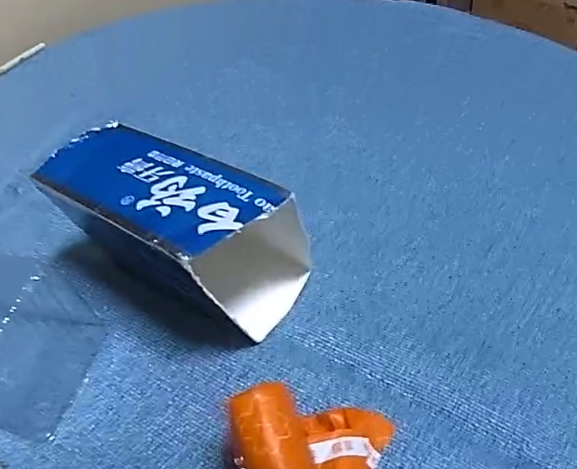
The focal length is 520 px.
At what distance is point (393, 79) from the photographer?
0.334m

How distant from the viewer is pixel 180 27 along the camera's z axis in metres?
0.481

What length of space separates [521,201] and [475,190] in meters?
0.022

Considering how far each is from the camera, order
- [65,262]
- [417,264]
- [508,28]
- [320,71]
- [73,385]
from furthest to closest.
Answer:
[508,28], [320,71], [65,262], [417,264], [73,385]

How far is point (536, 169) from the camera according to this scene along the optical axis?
247mm

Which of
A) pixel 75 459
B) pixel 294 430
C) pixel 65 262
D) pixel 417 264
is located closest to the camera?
pixel 294 430

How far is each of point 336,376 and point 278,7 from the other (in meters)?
0.450

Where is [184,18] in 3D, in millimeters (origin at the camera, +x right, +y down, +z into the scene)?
(-108, -236, 507)

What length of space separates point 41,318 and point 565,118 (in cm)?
31.6

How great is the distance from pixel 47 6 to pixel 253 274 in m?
0.549

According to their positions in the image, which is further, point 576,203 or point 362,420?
point 576,203

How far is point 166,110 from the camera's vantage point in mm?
321

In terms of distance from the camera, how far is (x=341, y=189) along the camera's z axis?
0.235 m

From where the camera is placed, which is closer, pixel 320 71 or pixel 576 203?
pixel 576 203

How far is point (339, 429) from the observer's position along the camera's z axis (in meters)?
0.127

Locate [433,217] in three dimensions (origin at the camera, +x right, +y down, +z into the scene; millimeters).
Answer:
(62, -9, 216)

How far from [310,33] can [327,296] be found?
1.021 ft

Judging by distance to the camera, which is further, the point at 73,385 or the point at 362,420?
the point at 73,385

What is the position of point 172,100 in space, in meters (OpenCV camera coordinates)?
(-0.076, -0.093, 0.332)

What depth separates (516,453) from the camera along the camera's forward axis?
13.1 cm

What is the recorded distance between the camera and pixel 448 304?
0.177 m

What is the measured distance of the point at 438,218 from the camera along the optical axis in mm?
216

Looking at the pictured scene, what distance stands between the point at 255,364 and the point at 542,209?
152mm
